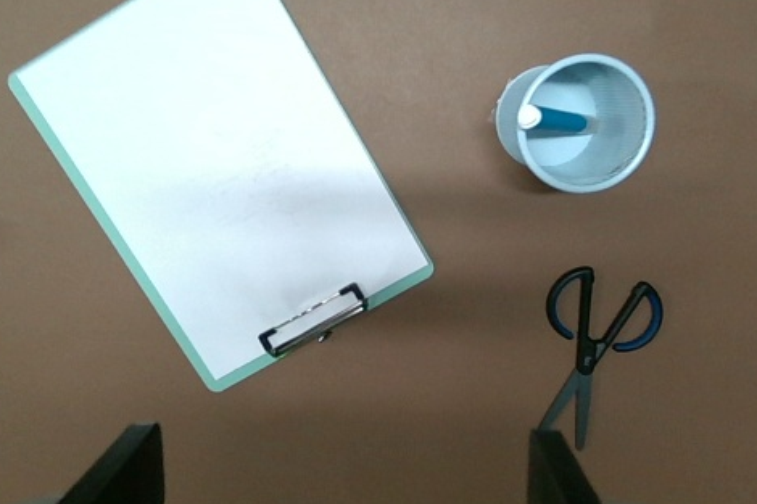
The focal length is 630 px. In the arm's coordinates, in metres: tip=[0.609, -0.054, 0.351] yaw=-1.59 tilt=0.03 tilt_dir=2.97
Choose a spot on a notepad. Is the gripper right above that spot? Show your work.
Notepad: pixel (192, 118)
Spot straight below the gripper: (376, 228)
Gap right in the image ≈ -0.147 m
Gap up in the image ≈ 0.090 m
Image right, in the arm's axes = (cos(yaw), sin(yaw)) = (cos(-1.59), sin(-1.59)) = (-0.019, -1.000)
Image up, in the arm's axes = (-sin(yaw), cos(yaw)) = (1.000, -0.019)
Move = gap right · image right + gap up · image up = -0.147 · (-0.019, -1.000) + 0.090 · (1.000, -0.019) = (0.093, 0.145) m
Target = tip + move = (0.609, -0.054) + (0.093, 0.145) = (0.702, 0.091) m
Length of the move = √(0.093² + 0.145²) = 0.172 m
Lined up (within 0.02 m)? 0.172 ≥ 0.02, so no
